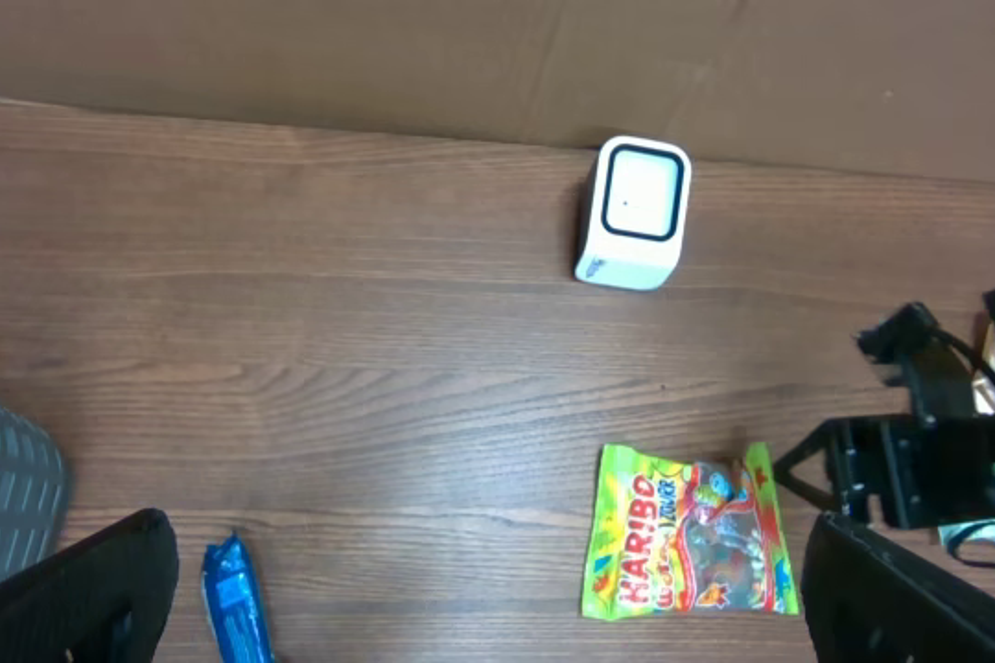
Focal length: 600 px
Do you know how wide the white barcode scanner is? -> 9.2 centimetres
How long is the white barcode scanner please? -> 13.8 centimetres
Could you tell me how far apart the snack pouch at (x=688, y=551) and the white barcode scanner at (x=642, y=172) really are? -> 34.0 centimetres
